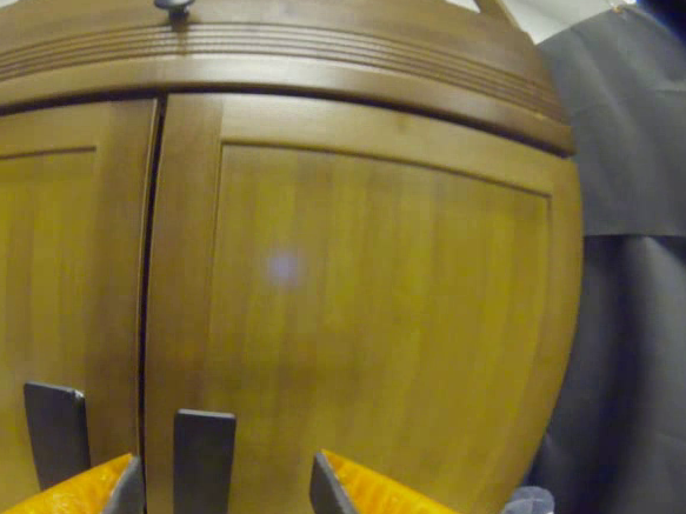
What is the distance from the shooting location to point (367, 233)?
19.9 cm

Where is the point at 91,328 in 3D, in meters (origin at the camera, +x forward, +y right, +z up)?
(0.164, -0.133, -0.041)

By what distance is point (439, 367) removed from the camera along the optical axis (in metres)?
0.208

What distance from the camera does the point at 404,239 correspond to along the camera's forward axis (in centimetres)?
20.4

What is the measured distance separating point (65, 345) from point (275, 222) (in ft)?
0.462

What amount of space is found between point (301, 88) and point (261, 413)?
0.674 ft

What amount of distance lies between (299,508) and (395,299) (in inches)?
6.38

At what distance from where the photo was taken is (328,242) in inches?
7.65

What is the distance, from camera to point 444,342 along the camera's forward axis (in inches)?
8.23

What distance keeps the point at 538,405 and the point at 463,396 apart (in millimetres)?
76

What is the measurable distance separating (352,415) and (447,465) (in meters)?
0.090

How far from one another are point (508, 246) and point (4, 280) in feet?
0.999

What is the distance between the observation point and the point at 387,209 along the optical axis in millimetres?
202

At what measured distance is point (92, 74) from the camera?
0.159 metres

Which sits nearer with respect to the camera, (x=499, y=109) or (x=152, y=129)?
(x=152, y=129)

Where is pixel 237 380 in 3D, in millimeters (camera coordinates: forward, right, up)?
(182, -54, -74)

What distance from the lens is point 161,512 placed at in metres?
0.167

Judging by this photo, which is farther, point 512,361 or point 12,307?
point 512,361

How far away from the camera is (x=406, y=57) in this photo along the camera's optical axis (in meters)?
0.212

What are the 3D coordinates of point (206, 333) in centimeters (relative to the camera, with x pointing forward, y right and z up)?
(17.9, -6.9, -4.4)
